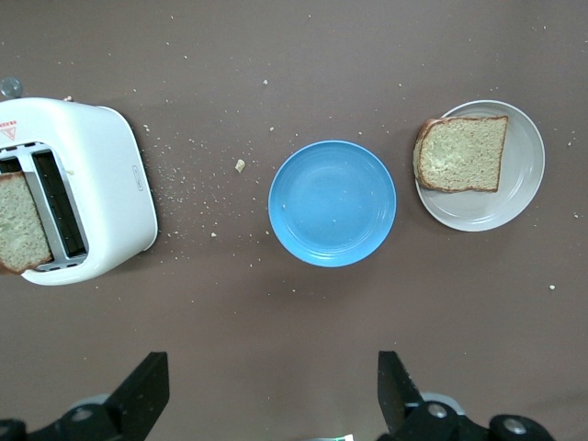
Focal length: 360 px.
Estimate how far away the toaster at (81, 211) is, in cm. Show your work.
True size ≈ 21.0 cm
Edges: (58, 100), (95, 276)
Size in the image = sqrt((95 - 58)^2 + (276 - 100)^2) = 180 px
Depth = focal length * true size / size in the image = 360 * 21.0 / 180 = 42.0 cm
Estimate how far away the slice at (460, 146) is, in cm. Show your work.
True size ≈ 10.6 cm
Edges: (460, 118), (460, 190)
Size in the image = 190 - 118 = 72 px
Depth = focal length * true size / size in the image = 360 * 10.6 / 72 = 53.0 cm
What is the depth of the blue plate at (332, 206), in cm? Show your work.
True size ≈ 19.6 cm
Edges: (268, 203), (395, 203)
Size in the image = 395 - 268 = 127 px
Depth = focal length * true size / size in the image = 360 * 19.6 / 127 = 55.6 cm
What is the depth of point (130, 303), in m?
0.611
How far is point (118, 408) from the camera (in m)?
0.113
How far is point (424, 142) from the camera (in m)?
0.505
